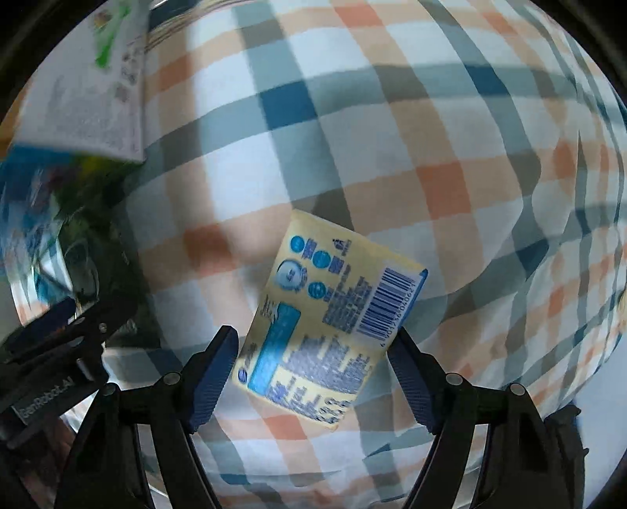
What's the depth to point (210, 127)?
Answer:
I'd estimate 125 millimeters.
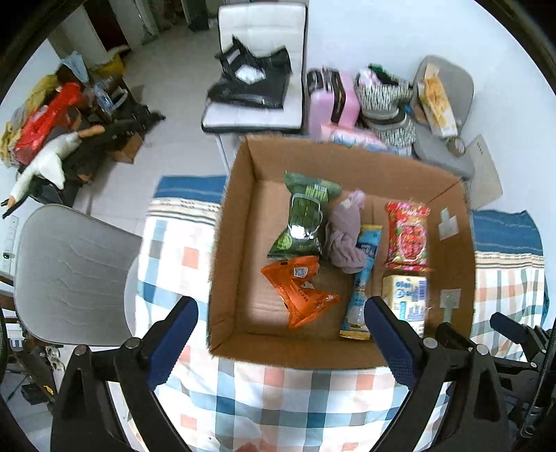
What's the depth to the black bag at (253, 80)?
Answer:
I'd estimate 711 millimeters.
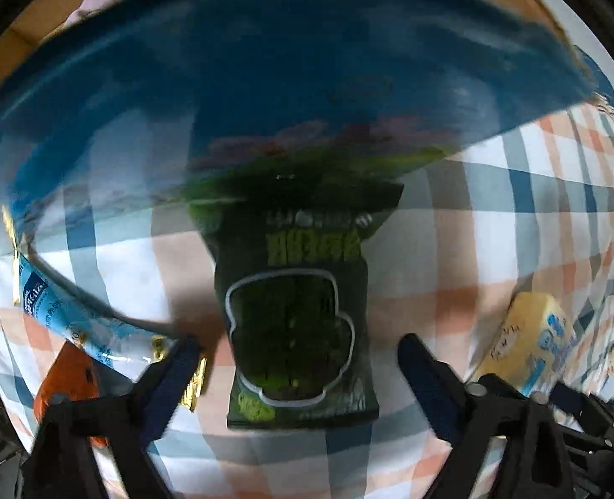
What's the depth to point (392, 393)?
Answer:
I'd estimate 118 millimeters.
